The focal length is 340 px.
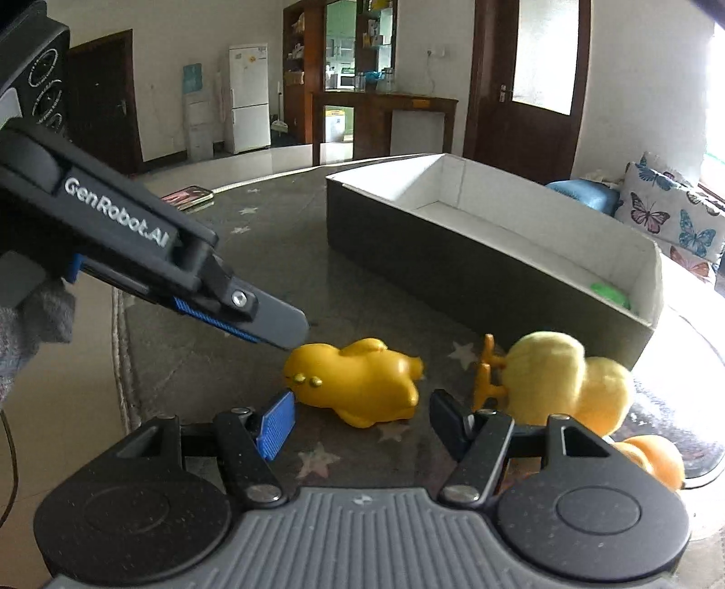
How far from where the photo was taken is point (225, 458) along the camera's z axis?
0.067 metres

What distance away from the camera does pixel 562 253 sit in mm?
313

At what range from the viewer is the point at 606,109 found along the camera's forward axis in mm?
1222

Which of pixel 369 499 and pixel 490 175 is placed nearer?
pixel 369 499

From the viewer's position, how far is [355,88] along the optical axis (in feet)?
7.693

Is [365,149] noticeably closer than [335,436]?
No

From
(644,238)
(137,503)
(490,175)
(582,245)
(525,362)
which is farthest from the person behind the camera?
(490,175)

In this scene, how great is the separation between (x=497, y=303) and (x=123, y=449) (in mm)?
211

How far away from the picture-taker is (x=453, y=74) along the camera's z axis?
6.293 ft

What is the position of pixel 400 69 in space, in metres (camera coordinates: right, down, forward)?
(0.303, -2.008, 2.238)

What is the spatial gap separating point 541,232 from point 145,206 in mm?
357

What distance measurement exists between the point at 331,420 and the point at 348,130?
4.502 metres

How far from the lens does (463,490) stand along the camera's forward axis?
0.057m

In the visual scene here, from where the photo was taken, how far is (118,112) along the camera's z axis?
2.814 meters

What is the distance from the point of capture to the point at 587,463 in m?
0.057

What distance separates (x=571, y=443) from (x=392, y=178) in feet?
1.058

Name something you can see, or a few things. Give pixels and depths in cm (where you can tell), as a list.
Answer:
- rounded orange toy (657, 458)
- duck (358, 385): 16.0 cm

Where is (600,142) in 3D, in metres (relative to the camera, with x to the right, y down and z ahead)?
(1.310, -0.947, 1.347)
